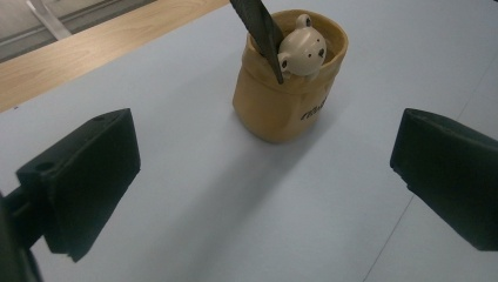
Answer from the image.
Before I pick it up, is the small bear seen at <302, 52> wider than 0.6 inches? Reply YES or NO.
YES
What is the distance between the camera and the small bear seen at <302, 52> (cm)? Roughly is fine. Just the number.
14
